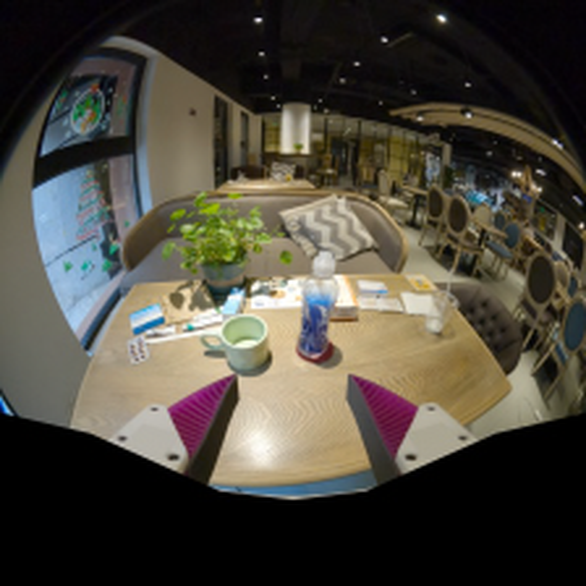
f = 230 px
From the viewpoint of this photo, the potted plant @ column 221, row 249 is 57cm away.
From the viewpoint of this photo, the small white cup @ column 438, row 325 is 56cm away.
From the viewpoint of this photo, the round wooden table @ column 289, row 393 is 43cm away.
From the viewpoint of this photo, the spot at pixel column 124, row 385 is 38cm away.
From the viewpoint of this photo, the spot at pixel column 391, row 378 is 46cm away.
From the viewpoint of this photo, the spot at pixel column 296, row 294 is 71cm away.
